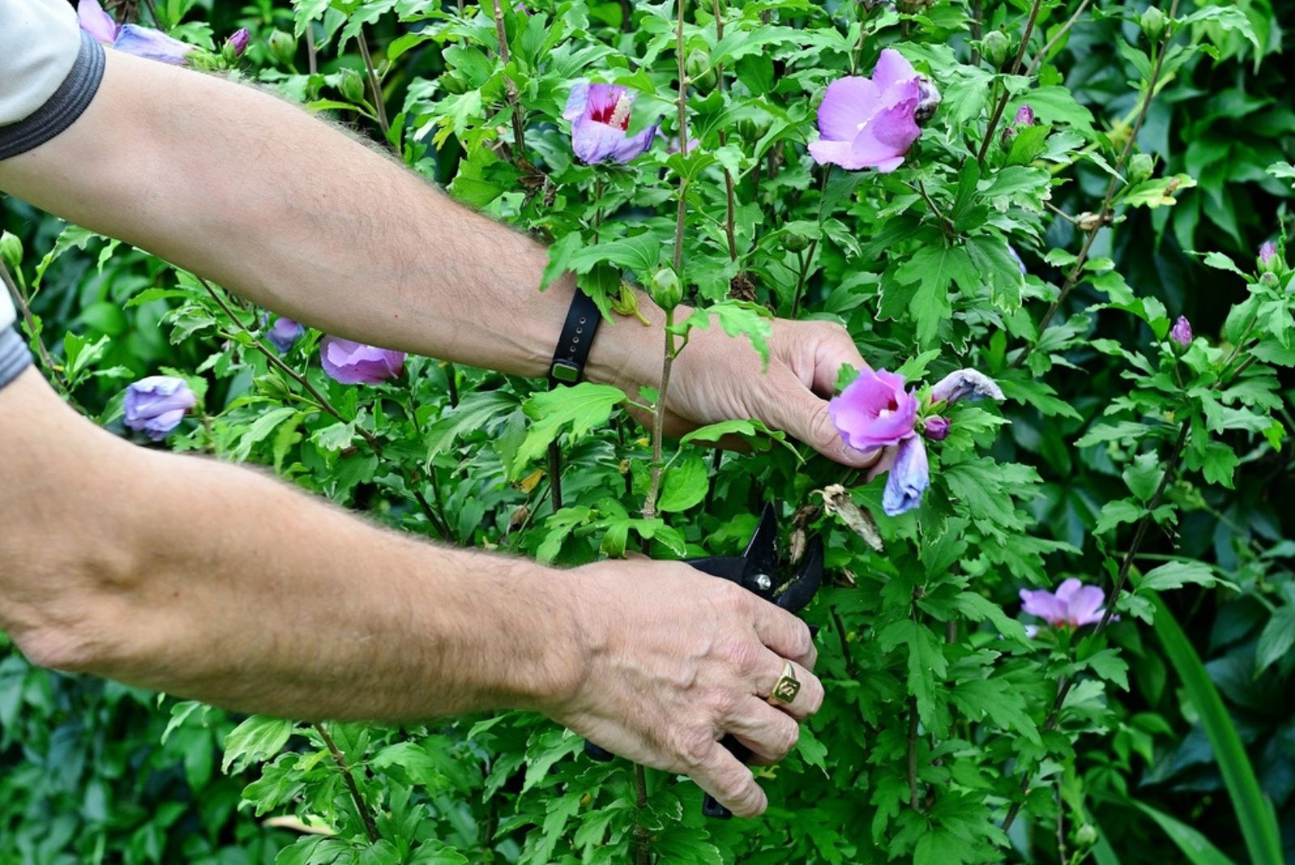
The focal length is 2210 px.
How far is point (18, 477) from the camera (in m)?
1.006
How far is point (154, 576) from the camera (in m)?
1.043
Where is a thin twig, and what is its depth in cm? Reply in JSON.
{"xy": [350, 784], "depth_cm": 135.8}
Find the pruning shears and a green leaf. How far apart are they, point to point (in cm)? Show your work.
Pruning shears: at (761, 584), depth ≈ 123.5 cm
Green leaf: at (565, 415), depth ≈ 114.2 cm
Difference in the image plane ≈ 14.2 cm
Depth difference = 123.5 − 114.2 = 9.3 cm
Total distance = √(difference in the image plane² + depth difference²) = √(14.2² + 9.3²) = 17.0 cm
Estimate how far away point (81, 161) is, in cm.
130.7
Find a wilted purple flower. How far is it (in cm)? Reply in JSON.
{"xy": [871, 117], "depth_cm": 119.4}
